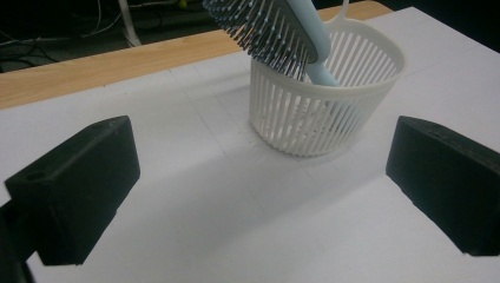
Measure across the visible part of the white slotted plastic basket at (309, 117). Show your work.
True span ≈ 15.5 cm
Edge pixels: (256, 130), (393, 42)
Span in the image = √((393 - 256)² + (130 - 42)²) = 163 px
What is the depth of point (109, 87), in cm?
29.7
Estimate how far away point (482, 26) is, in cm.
59.9
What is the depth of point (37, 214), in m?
0.053
